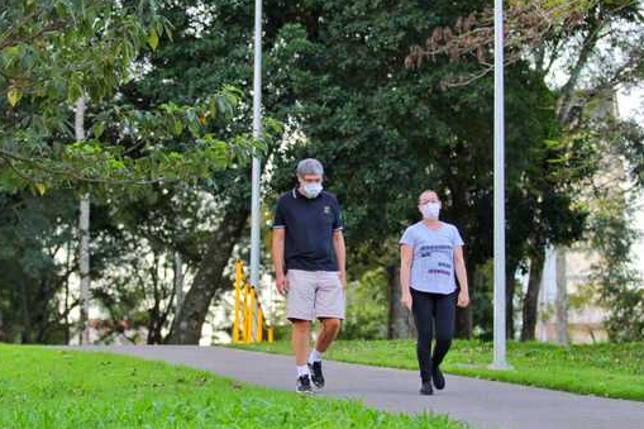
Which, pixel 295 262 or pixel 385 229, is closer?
pixel 295 262

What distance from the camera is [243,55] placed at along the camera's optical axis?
3052cm

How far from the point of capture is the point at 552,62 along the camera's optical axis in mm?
34703

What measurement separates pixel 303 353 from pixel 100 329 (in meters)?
39.5

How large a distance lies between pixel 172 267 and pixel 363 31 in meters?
20.5

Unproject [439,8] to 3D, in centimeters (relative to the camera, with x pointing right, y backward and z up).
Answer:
(257, -2943, 451)

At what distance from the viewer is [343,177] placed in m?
30.4

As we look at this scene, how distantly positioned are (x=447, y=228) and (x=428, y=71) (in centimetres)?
1706

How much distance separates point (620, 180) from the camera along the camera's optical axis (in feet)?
91.0

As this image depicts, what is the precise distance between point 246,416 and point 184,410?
0.64m

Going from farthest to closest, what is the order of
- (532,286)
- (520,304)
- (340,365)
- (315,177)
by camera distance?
(520,304) > (532,286) > (340,365) > (315,177)

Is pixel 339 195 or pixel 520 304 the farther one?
pixel 520 304

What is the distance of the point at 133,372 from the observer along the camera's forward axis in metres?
14.8

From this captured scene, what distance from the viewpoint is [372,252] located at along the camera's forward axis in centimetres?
3987

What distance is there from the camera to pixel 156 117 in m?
12.5

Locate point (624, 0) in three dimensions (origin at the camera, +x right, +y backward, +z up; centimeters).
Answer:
(458, -2041, 324)

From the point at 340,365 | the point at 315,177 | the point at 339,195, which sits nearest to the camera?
the point at 315,177

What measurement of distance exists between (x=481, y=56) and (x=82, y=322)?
1895cm

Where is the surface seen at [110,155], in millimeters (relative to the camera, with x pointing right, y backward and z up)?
(-2090, -13303, 588)

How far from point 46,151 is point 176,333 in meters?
21.6

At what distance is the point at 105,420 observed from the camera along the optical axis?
30.0 feet

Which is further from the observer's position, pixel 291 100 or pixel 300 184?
pixel 291 100

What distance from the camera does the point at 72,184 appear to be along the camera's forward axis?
1378cm
